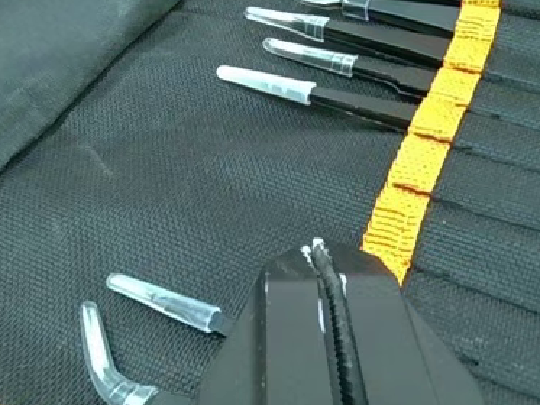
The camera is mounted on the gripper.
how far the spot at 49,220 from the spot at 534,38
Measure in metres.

0.126 m

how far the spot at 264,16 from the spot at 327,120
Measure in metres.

0.044 m

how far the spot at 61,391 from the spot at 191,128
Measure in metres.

0.067 m

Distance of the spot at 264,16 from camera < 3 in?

no

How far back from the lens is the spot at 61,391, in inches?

3.9 in

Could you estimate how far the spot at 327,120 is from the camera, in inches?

5.4 in

